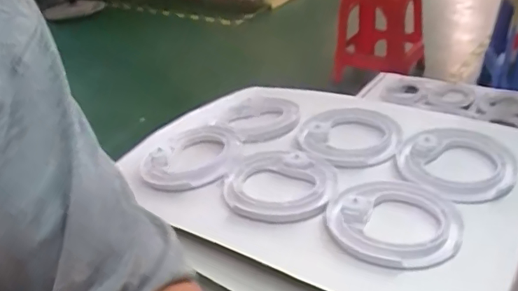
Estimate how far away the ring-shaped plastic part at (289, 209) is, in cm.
60.6
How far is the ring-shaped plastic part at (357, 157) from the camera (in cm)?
68.7
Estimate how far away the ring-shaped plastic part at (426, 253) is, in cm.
53.4
